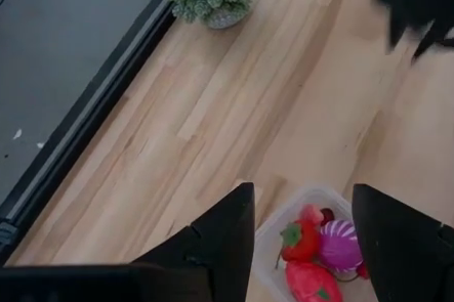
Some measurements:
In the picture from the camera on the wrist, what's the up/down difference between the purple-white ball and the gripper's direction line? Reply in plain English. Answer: In the eye-in-hand camera, the up/down gap between the gripper's aim and the purple-white ball is 17.2 cm down.
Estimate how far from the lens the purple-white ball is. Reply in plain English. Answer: From where the picture was taken, the purple-white ball is about 34.3 cm away.
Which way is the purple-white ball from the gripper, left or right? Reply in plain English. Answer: In the photo, the purple-white ball is found to the right of the gripper.
